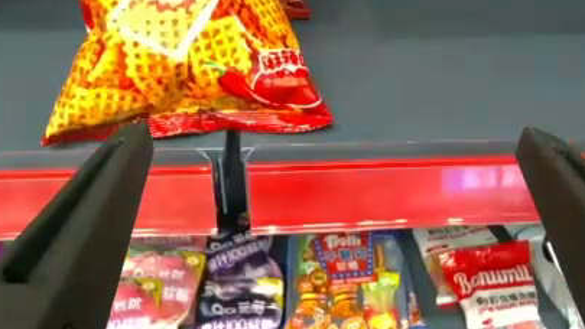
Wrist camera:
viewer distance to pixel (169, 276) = 57.4 centimetres.
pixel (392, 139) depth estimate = 26.0 centimetres.
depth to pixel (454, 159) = 25.0 centimetres.
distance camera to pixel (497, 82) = 29.8 centimetres.
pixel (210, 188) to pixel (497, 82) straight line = 19.3 centimetres.
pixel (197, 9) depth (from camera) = 22.8 centimetres.
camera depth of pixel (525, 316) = 55.8 centimetres.
